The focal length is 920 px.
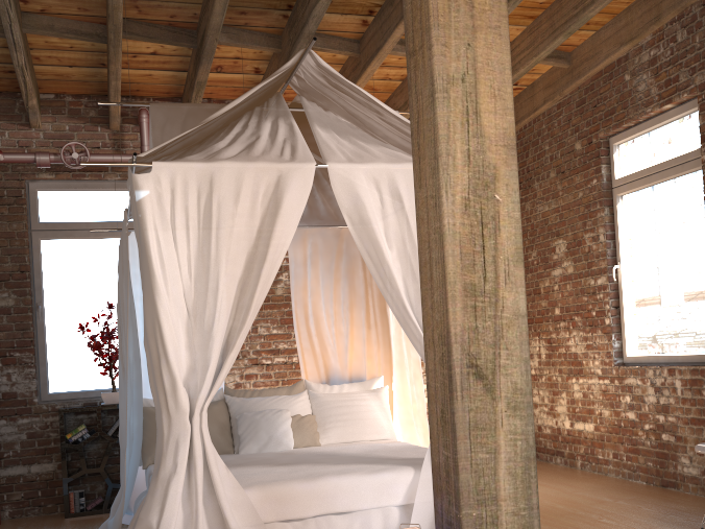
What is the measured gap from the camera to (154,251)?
4.46 m

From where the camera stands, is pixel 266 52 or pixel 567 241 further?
pixel 567 241

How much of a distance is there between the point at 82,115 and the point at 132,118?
384 millimetres

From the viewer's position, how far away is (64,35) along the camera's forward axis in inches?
255

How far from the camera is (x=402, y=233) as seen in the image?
4.81m

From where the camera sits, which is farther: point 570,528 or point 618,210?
point 618,210

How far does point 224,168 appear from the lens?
459 cm

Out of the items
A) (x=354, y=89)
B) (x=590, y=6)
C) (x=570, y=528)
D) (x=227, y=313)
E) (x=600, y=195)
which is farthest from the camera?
(x=600, y=195)

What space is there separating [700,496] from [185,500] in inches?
137

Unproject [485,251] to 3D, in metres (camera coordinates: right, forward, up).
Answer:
(0.45, 3.07, 0.04)

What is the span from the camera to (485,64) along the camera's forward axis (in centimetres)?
314

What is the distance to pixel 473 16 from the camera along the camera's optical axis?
315 centimetres

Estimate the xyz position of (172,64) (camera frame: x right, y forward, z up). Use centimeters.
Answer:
(-135, 736, 151)

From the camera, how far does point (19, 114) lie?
25.7ft

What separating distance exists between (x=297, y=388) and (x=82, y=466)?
6.20 feet

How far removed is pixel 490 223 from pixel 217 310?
1.83 m

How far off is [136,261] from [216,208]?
228 centimetres

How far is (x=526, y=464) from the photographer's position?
9.95ft

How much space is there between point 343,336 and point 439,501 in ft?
12.5

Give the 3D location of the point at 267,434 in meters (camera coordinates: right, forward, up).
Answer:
(-0.57, 6.25, -1.15)

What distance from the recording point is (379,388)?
6841 mm

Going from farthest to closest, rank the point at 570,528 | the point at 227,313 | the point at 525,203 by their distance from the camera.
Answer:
the point at 525,203
the point at 570,528
the point at 227,313

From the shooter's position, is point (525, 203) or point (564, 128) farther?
point (525, 203)
